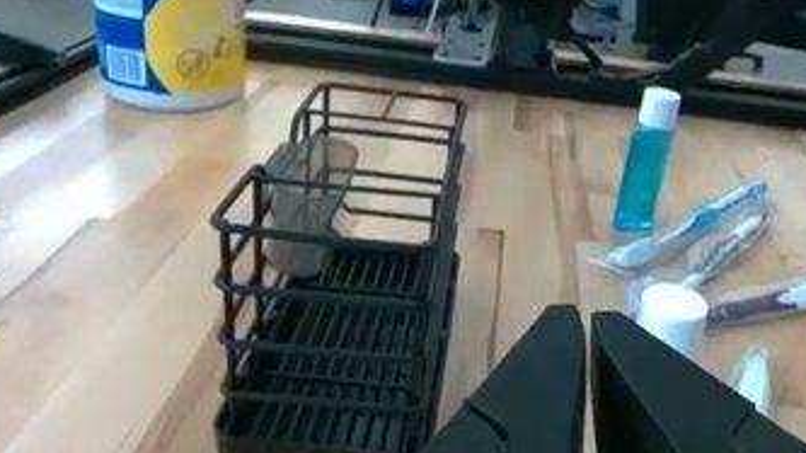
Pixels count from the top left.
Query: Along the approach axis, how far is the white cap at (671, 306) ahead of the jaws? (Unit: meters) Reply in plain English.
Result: The forward offset of the white cap at (671, 306) from the gripper's fingertips along the tool axis is 0.145m.
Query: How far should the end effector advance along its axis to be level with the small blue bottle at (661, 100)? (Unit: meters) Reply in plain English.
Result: The approach depth from the fingertips to the small blue bottle at (661, 100) is about 0.390m.
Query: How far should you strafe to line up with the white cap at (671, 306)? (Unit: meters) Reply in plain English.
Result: The lateral move that lines the hand up with the white cap at (671, 306) is 0.043m right.
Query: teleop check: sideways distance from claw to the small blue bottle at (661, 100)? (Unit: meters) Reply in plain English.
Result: The lateral move that lines the hand up with the small blue bottle at (661, 100) is 0.081m right.
